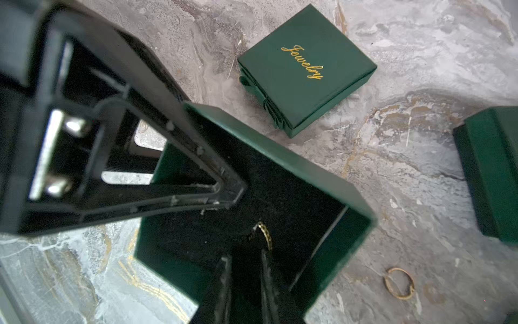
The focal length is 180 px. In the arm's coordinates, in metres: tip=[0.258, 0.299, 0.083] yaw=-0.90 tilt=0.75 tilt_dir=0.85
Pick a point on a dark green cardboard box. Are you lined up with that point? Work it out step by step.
Dark green cardboard box: at (304, 68)
Spot straight below the gripper: (262, 243)
Offset right in the picture: about 0.042 m
Offset up in the picture: about 0.137 m
Picture right, in the arm's axes = (cos(yaw), sin(yaw)) = (cos(-0.90), sin(-0.90)) = (0.622, -0.783)
Picture up, in the arm's axes = (-sin(yaw), cos(yaw)) = (0.783, 0.622)
Move = offset right * picture right + offset up * picture up = 0.042 * (0.622, -0.783) + 0.137 * (0.783, 0.622) = (0.133, 0.052) m
Goal = tip + move = (0.258, 0.299) + (0.133, 0.052) = (0.391, 0.351) m
Distance to move = sqrt(0.133^2 + 0.052^2) = 0.143 m
Lined up (within 0.02 m)? 0.143 >= 0.02, so no
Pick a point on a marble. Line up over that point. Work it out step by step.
Marble: at (441, 47)
Spot straight below the gripper: (262, 243)
Offset right in the picture: about 0.178 m
Offset up in the picture: about 0.171 m
Picture right, in the arm's axes = (cos(yaw), sin(yaw)) = (cos(-0.90), sin(-0.90)) = (0.622, -0.783)
Picture up, in the arm's axes = (-sin(yaw), cos(yaw)) = (0.783, 0.622)
Move = offset right * picture right + offset up * picture up = 0.178 * (0.622, -0.783) + 0.171 * (0.783, 0.622) = (0.245, -0.033) m
Goal = tip + move = (0.258, 0.299) + (0.245, -0.033) = (0.503, 0.266) m
Distance to move = sqrt(0.245^2 + (-0.033)^2) = 0.247 m
Lined up before moving (within 0.02 m)? 0.247 >= 0.02, so no
